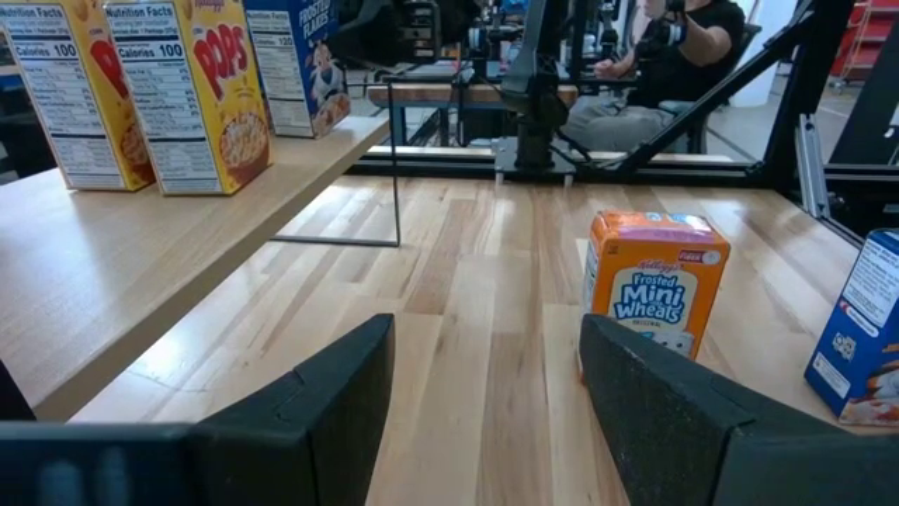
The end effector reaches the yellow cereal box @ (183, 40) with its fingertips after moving 0.146 m left, 0.081 m up and 0.153 m forward.
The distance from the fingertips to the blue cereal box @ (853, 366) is 0.306 m.
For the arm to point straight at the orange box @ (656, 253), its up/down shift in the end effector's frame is 0.037 m down.
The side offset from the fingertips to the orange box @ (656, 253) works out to 0.114 m right.
